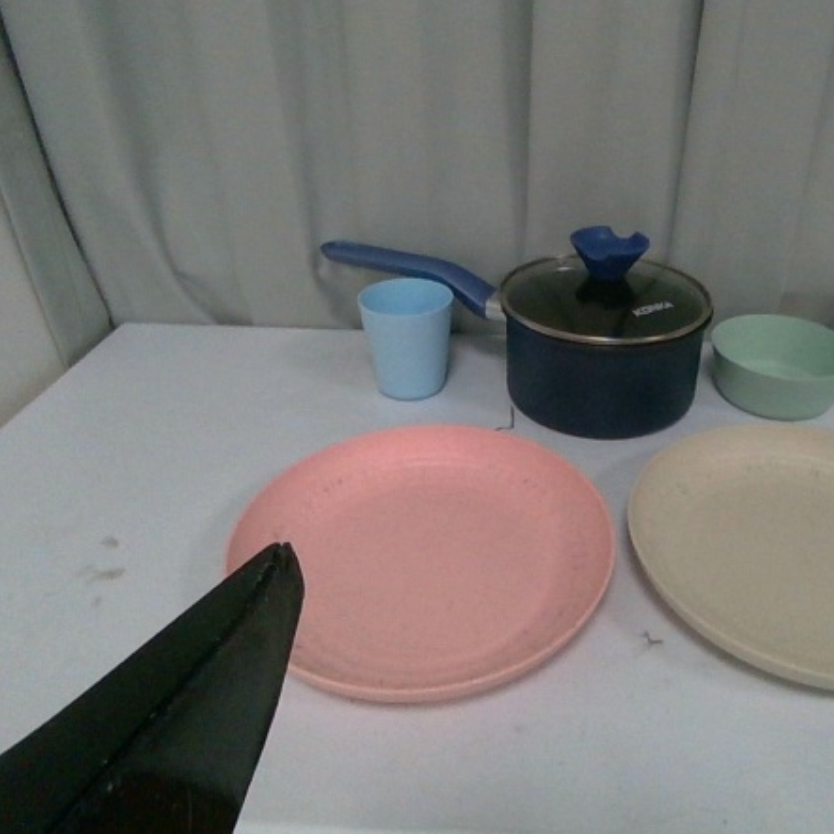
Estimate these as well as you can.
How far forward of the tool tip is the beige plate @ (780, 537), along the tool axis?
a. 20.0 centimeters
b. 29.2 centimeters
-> b. 29.2 centimeters
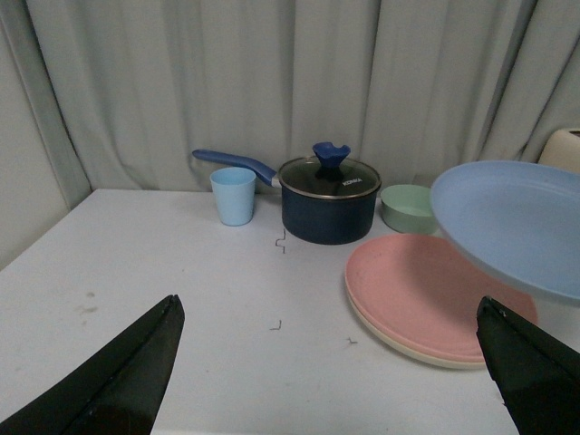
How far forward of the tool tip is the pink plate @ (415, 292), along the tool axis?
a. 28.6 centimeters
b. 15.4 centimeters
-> a. 28.6 centimeters
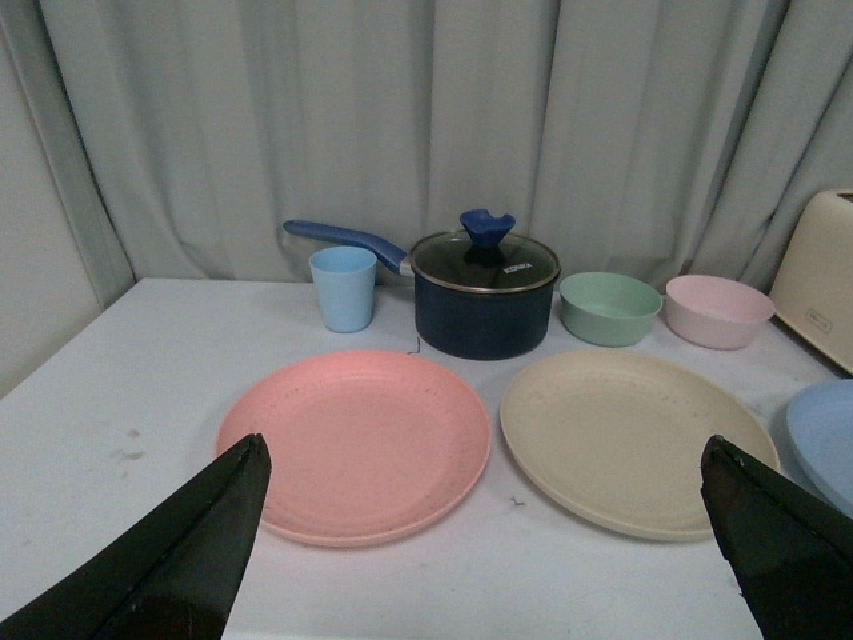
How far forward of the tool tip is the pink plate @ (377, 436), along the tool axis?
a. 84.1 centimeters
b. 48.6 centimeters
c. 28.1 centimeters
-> c. 28.1 centimeters
